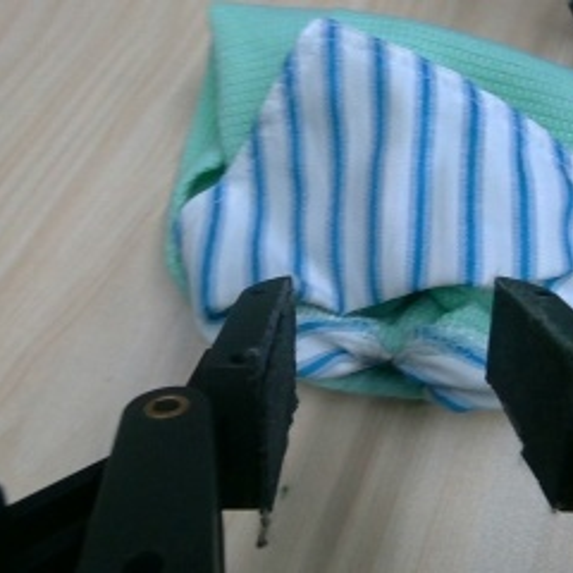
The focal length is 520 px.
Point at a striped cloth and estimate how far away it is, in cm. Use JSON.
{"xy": [399, 194], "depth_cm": 14.2}
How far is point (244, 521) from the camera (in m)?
0.14
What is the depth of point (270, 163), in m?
0.15
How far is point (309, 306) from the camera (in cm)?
15.3
